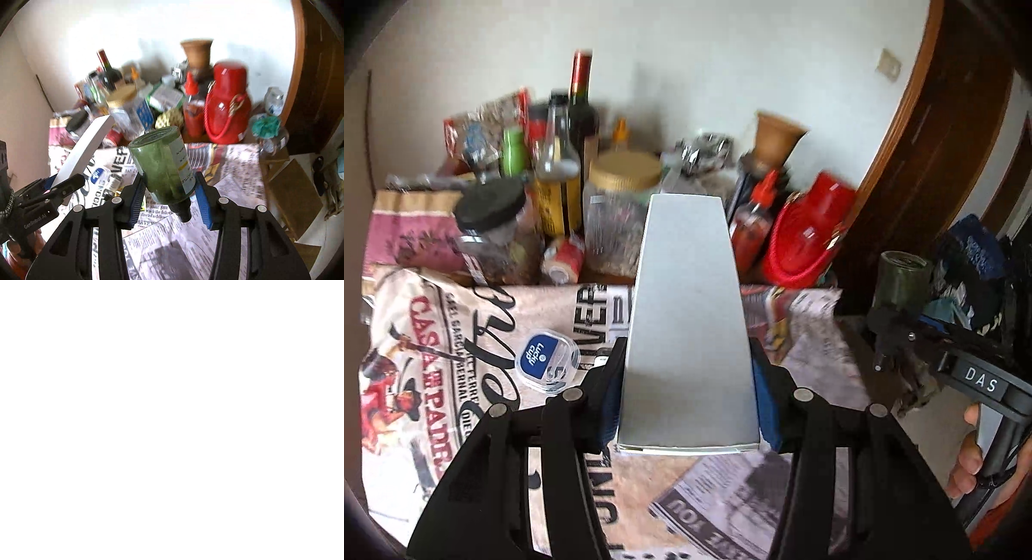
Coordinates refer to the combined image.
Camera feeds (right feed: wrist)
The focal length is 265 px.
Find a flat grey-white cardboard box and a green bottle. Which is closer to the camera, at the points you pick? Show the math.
Flat grey-white cardboard box: at (688, 319), depth ≈ 11.0 cm
Green bottle: at (514, 152), depth ≈ 32.6 cm
Depths: 11.0 < 32.6
Closer to the camera: flat grey-white cardboard box
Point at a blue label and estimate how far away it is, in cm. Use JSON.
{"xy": [545, 359], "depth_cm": 25.4}
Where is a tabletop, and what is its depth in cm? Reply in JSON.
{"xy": [644, 486], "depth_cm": 19.1}
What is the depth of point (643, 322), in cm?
10.7
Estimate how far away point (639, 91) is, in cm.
41.8
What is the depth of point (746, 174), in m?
0.366
